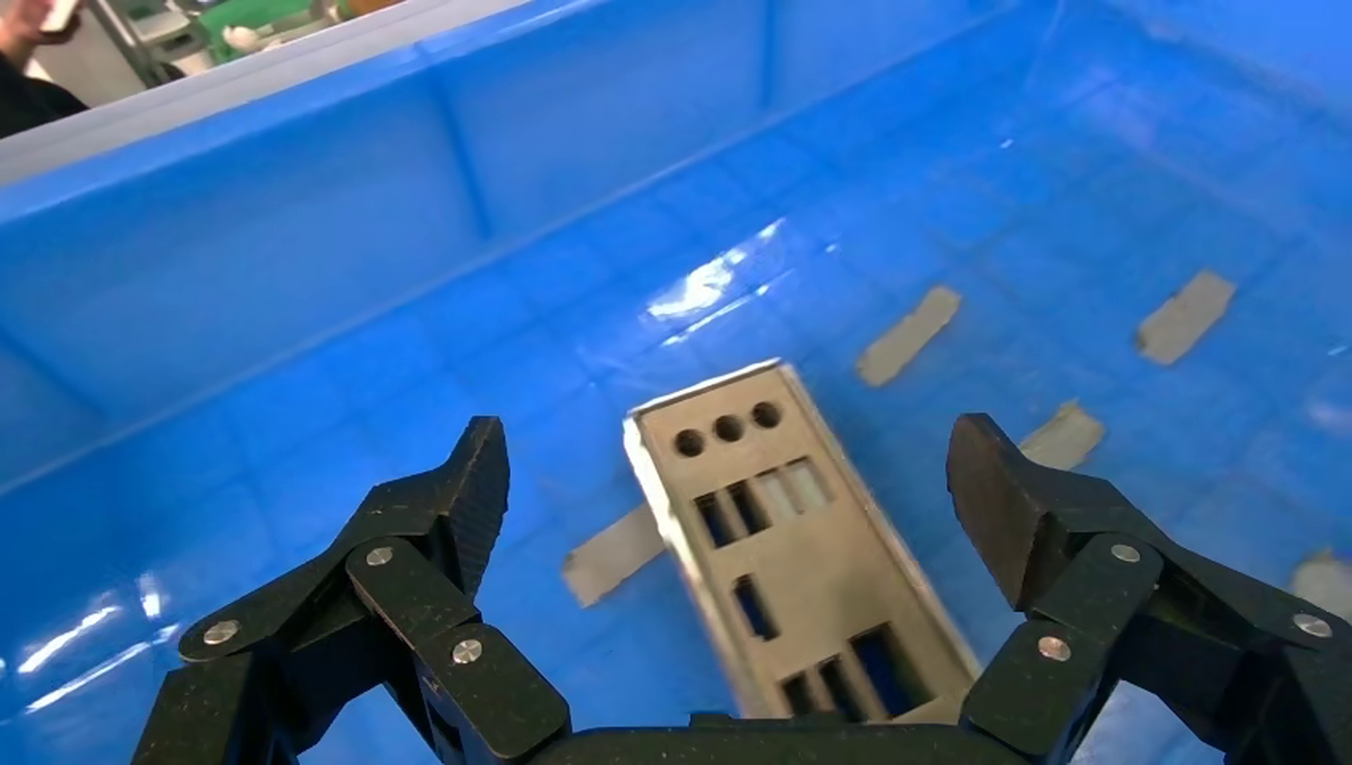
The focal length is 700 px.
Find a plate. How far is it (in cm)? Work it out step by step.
Location: (813, 557)
Edges: (699, 607), (888, 522)
Apparent size = √((888 − 699)² + (607 − 522)²) = 207 px
True size ≈ 4.6 cm
Distance from the camera = focal length × true size / apparent size = 700 × 4.6 / 207 = 15.6 cm
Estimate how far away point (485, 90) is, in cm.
18.5
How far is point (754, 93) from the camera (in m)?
0.24
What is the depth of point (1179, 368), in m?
0.19
